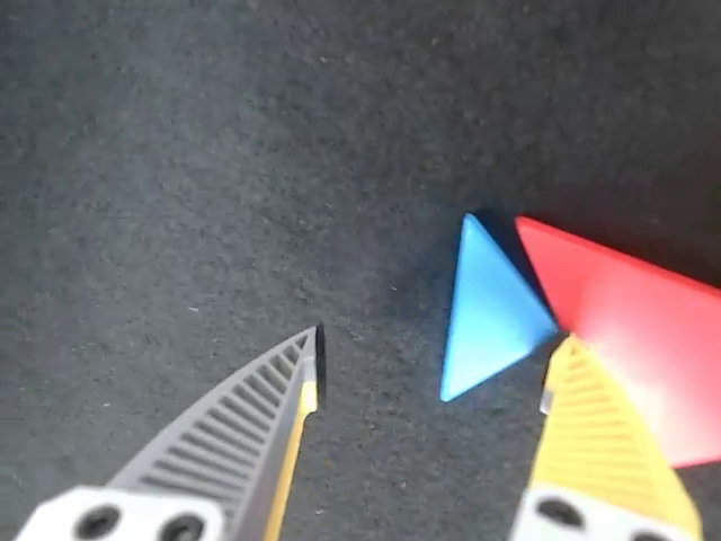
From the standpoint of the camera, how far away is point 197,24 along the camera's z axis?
0.405 feet

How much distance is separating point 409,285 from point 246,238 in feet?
0.151

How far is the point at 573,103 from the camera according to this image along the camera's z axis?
0.107 metres

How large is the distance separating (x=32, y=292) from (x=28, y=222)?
2.4 cm

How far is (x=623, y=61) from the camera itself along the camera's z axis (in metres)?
0.102

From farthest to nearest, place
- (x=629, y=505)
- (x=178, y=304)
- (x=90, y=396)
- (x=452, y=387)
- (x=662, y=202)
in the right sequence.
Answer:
(x=90, y=396), (x=178, y=304), (x=452, y=387), (x=662, y=202), (x=629, y=505)

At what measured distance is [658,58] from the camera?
0.100 m

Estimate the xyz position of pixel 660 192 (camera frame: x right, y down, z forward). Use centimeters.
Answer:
(6.5, -1.5, 10.8)

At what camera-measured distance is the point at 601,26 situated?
102 mm

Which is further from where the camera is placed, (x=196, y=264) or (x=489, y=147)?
(x=196, y=264)

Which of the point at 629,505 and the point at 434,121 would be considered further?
the point at 434,121

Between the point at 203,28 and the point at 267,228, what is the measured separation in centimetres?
5.0

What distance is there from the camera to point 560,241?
11.3 cm

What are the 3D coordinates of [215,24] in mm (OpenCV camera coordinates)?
(-31, -57, 122)

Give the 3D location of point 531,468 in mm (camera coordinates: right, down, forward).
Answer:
(49, 55, 139)

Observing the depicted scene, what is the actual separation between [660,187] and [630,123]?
1.5cm

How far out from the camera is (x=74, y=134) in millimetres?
143

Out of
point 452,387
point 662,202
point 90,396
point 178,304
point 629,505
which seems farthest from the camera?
point 90,396

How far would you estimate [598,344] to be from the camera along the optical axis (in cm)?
11.8

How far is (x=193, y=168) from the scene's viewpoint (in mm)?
136

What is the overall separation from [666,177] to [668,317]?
3.0cm

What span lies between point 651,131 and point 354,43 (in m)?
0.065

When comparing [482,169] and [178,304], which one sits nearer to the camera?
[482,169]
